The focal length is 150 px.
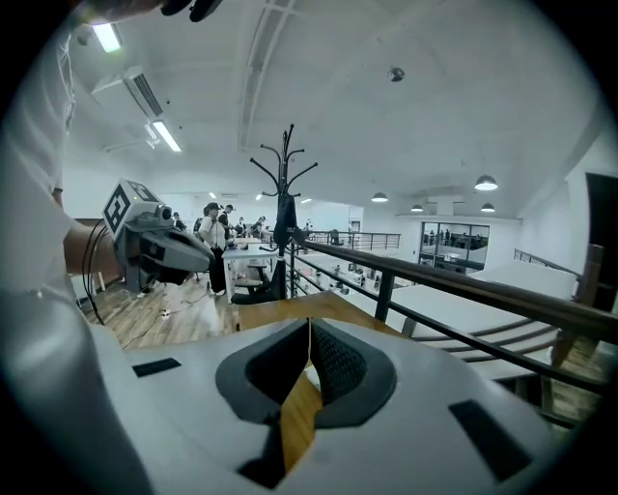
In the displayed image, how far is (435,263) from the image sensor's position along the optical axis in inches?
207.58

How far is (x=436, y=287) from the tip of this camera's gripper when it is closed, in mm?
616

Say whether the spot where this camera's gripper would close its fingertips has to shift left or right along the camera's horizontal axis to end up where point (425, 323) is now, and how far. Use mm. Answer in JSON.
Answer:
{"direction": "right", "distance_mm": 502}

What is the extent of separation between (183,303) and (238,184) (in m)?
3.275

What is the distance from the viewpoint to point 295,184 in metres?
4.146

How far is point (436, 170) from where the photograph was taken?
11.458ft

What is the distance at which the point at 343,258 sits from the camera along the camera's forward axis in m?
0.976

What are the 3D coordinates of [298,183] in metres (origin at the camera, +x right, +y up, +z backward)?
(-0.369, 1.914, -4.151)

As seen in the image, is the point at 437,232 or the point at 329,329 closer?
the point at 329,329

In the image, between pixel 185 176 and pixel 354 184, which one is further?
pixel 354 184

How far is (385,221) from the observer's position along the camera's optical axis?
5974 mm

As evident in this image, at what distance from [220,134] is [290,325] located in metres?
4.237

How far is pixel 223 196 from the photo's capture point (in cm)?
405.2

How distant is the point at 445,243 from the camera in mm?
4869

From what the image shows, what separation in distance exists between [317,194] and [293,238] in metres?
4.059

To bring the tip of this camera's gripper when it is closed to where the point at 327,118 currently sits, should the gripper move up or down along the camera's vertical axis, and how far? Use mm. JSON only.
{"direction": "up", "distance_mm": 2759}

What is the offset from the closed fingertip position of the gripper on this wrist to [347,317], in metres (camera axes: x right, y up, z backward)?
(0.181, -0.289, -0.551)

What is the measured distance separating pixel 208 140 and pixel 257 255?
10.892ft

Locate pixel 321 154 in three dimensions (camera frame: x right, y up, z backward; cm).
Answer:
(28.6, 269.9, -381.6)

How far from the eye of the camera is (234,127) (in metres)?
2.435

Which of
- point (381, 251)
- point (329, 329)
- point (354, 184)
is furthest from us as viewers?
point (381, 251)

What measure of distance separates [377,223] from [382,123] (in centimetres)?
408.5

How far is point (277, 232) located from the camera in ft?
2.436

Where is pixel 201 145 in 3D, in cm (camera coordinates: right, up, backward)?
(-284.6, 263.4, -278.8)

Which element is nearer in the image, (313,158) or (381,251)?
(313,158)

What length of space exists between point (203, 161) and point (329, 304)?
462.5 centimetres

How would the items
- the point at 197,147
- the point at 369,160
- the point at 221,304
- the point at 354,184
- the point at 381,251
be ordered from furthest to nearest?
the point at 381,251
the point at 354,184
the point at 369,160
the point at 197,147
the point at 221,304
